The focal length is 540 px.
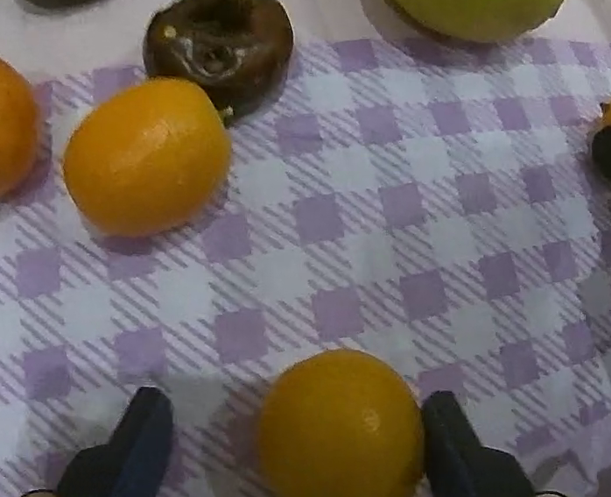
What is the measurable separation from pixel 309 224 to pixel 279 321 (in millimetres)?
28

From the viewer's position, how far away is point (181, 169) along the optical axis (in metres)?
0.117

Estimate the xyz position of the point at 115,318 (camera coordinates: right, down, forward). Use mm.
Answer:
(-48, 17, 129)

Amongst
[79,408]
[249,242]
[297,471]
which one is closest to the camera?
[297,471]

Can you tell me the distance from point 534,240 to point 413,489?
9.0 centimetres

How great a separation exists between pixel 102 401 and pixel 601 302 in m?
0.152

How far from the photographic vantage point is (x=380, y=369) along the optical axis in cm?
11.0

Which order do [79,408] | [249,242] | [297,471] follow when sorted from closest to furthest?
[297,471] < [79,408] < [249,242]

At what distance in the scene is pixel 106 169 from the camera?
0.111 meters

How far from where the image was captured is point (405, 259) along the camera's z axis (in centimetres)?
14.8

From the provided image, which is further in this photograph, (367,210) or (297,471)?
(367,210)

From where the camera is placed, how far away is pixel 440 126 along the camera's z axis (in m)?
0.164

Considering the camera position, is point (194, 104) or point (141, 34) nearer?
point (194, 104)

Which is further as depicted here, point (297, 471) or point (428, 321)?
point (428, 321)

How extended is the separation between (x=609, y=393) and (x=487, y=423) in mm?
48

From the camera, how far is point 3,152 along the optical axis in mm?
114

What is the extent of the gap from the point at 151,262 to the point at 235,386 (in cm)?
3.8

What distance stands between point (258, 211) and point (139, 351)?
48 millimetres

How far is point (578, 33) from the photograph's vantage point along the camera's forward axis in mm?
193

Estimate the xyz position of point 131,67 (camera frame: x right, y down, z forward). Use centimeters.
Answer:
(-5.2, -5.5, 15.0)

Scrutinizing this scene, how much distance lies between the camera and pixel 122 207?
11.5 centimetres

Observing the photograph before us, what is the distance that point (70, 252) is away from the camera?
13.2cm

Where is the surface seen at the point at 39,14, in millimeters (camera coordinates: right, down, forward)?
(-87, -78, 151)
